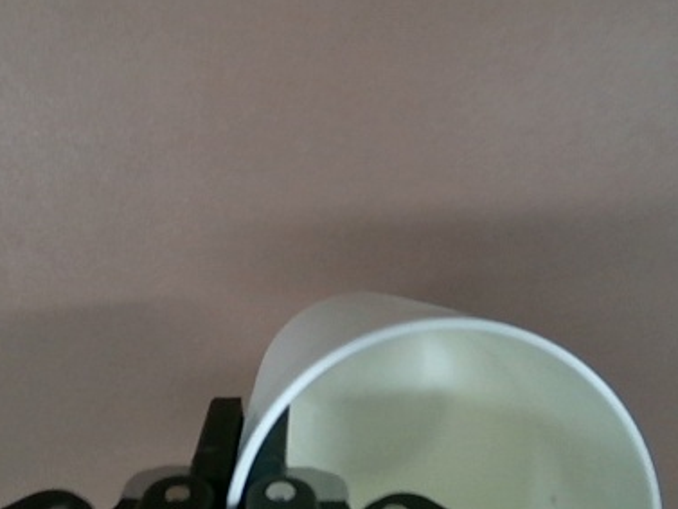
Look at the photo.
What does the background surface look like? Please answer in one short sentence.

It is a plain, brownish-pink surface with soft shadows across it.

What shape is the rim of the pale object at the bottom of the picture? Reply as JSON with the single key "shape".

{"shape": "round"}

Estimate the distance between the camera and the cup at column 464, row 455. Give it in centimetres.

20.2 cm

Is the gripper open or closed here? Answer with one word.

Closed

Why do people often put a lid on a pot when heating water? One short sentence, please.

A lid keeps the heat in, so the water boils faster.

